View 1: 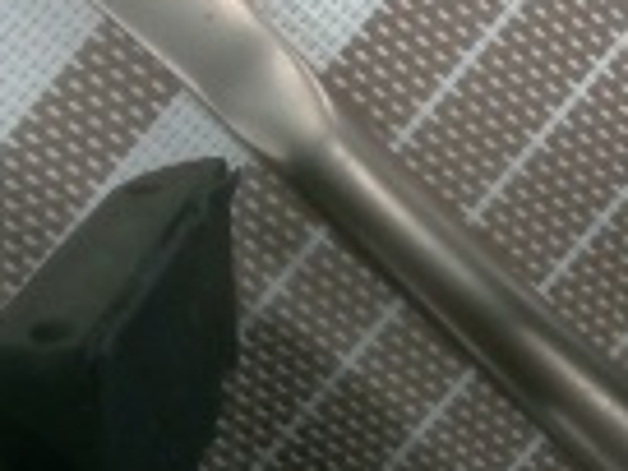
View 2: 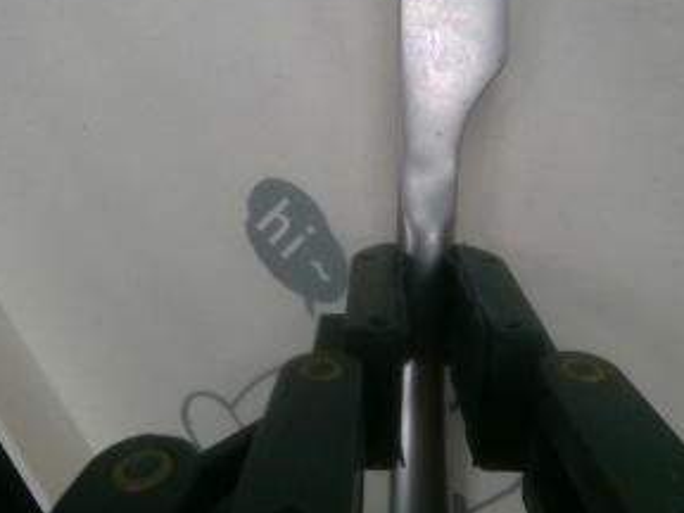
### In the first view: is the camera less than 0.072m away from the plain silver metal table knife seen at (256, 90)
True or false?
False

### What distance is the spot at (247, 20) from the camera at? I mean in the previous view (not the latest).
Approx. 0.115m

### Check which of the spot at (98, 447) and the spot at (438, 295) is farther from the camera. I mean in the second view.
The spot at (98, 447)

